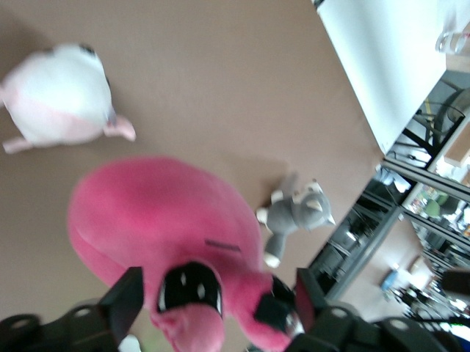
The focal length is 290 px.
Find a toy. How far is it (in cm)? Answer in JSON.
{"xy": [56, 94], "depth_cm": 29.0}
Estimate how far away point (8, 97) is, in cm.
28.9
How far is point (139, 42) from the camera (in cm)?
46.2
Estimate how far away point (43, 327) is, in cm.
10.6
